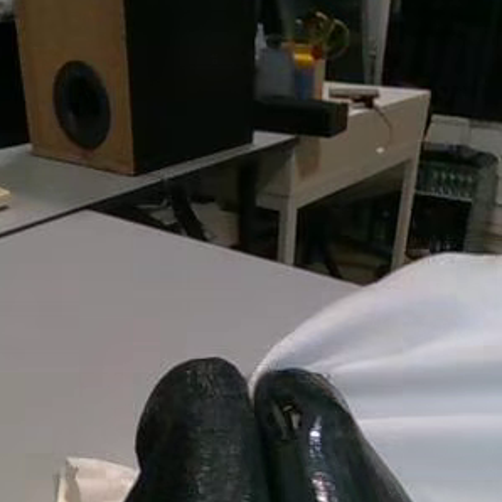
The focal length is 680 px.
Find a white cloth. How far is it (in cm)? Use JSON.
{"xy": [95, 487], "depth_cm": 35.0}
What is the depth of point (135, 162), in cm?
89.7
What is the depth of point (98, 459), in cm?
39.3
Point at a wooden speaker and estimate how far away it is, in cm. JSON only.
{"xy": [137, 29], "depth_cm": 83.2}
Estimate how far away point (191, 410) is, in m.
0.078
